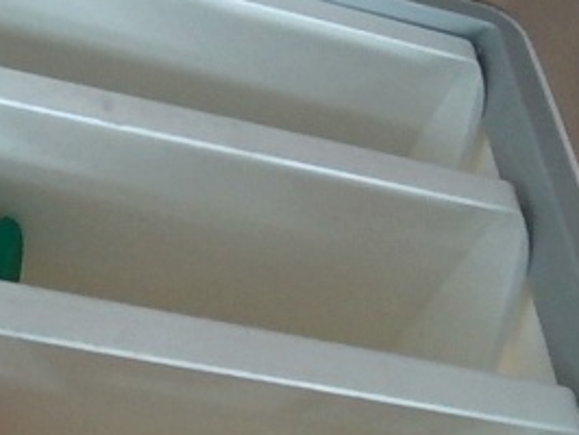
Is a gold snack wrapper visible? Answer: no
Determine whether the drawer @ [164, 379] is located at a distance greater than 3 inches from the camera. Answer: yes
Check whether the distance from the camera to pixel [247, 301] exceeds 6.2 inches. Answer: yes
